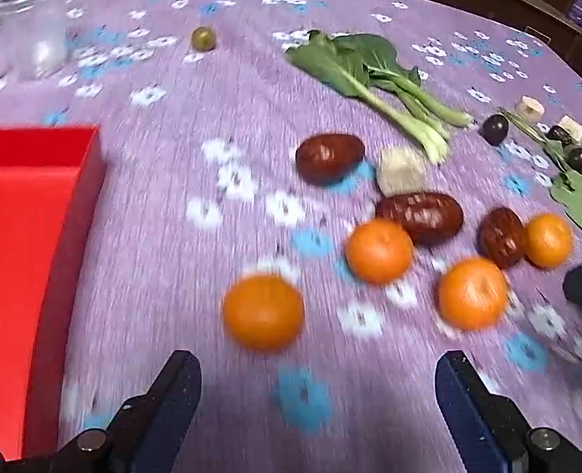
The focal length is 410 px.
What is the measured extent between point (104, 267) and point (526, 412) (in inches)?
8.71

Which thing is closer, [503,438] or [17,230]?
[503,438]

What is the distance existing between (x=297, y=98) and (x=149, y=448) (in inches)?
10.84

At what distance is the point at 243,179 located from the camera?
236 mm

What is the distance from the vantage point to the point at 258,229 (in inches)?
8.48

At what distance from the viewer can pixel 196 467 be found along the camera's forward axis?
0.135 m

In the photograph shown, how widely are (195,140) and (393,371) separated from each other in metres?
0.185

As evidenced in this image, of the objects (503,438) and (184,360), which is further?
(184,360)

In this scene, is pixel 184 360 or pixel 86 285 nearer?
pixel 184 360

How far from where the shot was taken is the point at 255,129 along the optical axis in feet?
0.887

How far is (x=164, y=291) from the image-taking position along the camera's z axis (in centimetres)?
18.4

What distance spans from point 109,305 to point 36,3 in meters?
0.263

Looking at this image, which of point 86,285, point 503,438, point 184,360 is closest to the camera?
point 503,438

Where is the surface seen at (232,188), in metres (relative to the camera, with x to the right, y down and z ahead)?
(-0.034, -0.028, 0.232)

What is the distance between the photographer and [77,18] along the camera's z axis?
1.222ft

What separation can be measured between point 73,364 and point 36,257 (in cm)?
6.3

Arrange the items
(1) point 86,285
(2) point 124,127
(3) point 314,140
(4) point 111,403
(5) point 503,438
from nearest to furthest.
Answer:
1. (5) point 503,438
2. (4) point 111,403
3. (1) point 86,285
4. (3) point 314,140
5. (2) point 124,127

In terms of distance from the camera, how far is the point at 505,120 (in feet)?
0.992

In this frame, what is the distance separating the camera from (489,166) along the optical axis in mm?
280

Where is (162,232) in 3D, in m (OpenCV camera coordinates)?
(-0.067, -0.002, 0.206)

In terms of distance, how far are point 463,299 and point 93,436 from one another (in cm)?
16.3

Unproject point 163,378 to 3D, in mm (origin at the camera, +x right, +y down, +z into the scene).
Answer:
(-33, 36, 96)

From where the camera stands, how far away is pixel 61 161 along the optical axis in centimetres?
21.3
